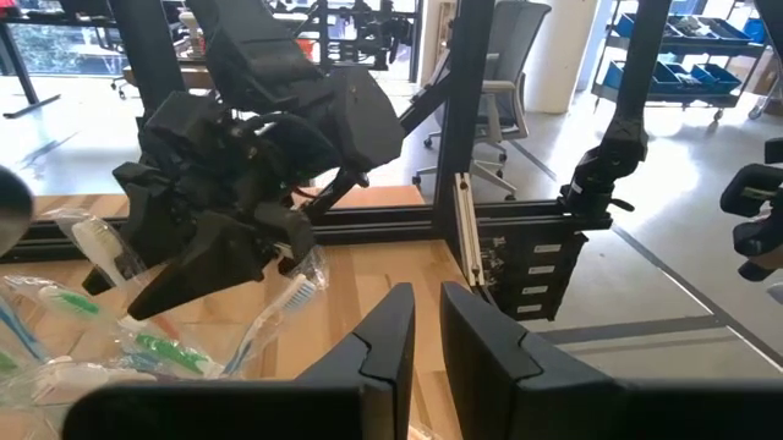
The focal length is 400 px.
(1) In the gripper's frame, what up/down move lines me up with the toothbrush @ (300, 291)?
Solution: 7.0 centimeters down
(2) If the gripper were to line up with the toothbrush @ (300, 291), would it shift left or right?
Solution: left
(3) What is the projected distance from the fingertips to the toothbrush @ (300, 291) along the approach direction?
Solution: ~12.3 centimeters
